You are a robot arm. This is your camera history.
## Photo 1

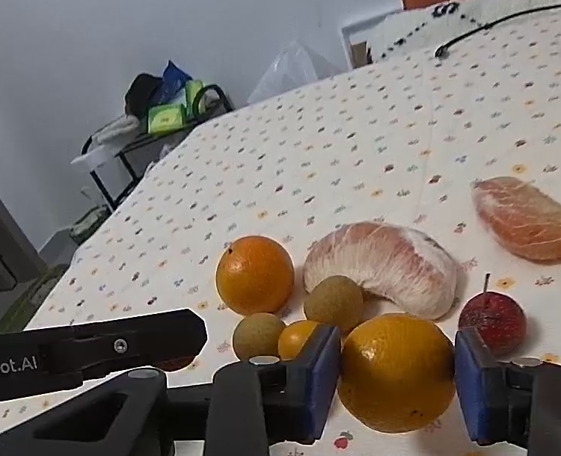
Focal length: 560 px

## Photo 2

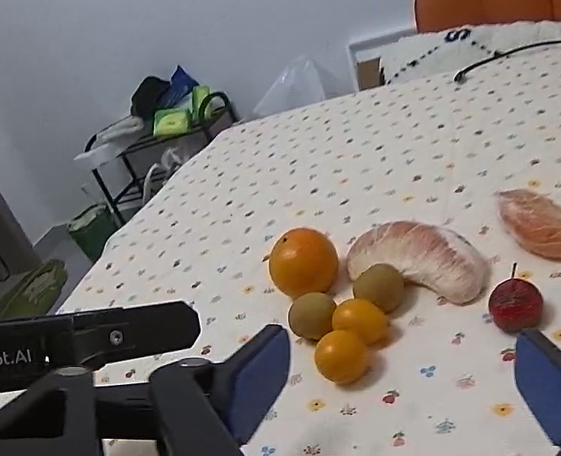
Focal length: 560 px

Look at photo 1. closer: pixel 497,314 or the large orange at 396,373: The large orange at 396,373.
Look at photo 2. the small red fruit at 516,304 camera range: 0.23 m.
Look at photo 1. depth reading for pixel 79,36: 2.09 m.
